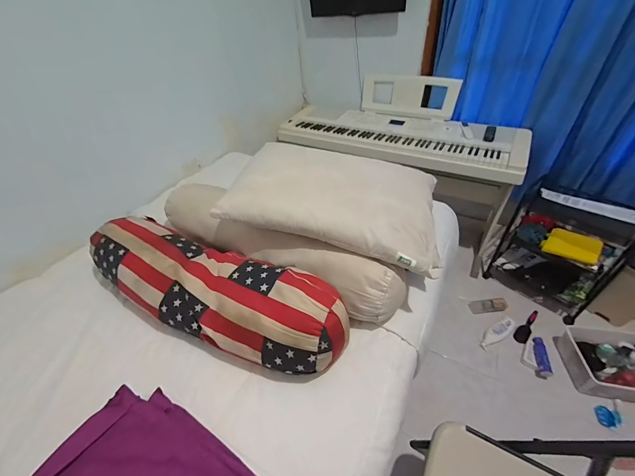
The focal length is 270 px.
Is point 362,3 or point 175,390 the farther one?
point 362,3

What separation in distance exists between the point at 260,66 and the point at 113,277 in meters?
1.728

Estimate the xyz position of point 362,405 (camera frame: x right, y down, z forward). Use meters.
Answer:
(0.097, 0.363, 0.592)

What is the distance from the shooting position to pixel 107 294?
2.743 feet

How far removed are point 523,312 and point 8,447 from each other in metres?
1.926

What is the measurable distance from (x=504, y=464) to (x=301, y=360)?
0.578m

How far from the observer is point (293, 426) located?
569 millimetres

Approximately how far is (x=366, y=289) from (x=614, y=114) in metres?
1.503

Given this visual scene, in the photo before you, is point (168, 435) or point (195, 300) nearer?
point (168, 435)

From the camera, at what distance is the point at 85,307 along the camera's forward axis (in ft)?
2.650

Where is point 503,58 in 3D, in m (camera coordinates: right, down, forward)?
(0.889, -0.856, 1.307)

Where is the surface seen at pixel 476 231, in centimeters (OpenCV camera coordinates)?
(104.3, -4.1, 179.9)

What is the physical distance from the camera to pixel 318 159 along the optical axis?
82.5 centimetres

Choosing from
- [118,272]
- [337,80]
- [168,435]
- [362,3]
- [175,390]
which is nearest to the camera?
[168,435]

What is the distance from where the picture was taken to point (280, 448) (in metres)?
0.539

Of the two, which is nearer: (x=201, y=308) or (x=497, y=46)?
(x=201, y=308)

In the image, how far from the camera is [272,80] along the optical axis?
1936 mm

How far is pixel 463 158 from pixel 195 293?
4.207ft

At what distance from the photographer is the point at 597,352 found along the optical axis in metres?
1.151

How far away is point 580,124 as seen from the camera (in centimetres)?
127.8

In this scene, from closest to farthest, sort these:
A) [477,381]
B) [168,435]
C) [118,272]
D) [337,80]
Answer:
[168,435] → [118,272] → [477,381] → [337,80]

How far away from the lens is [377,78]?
164.6cm

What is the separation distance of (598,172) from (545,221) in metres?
0.366
